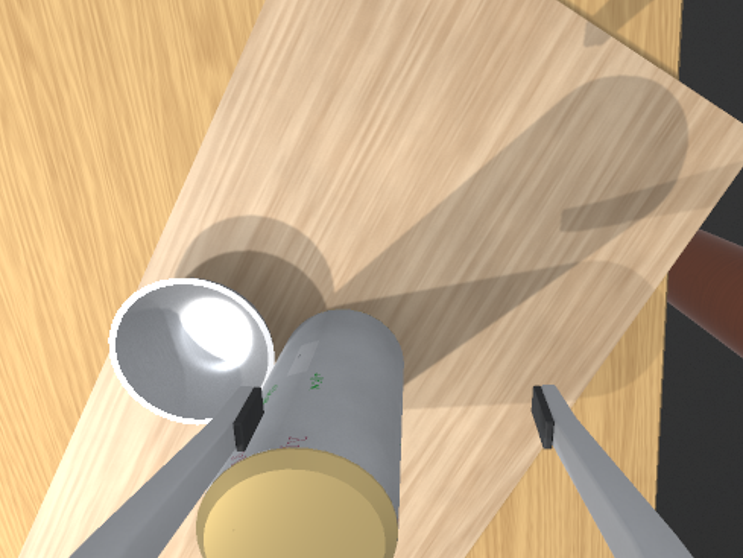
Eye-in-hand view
gripper has to go right for the bowl at x=189, y=347? Return a boolean. -> False
gripper has to go right for the can at x=313, y=473? Return a boolean. -> False
gripper has to go right for point x=573, y=123? Return a boolean. -> True
Along the gripper's own up/down axis, how far is the can at x=313, y=473 from the gripper's pointing line, in centimetres? Count up as positive. -> -2.3
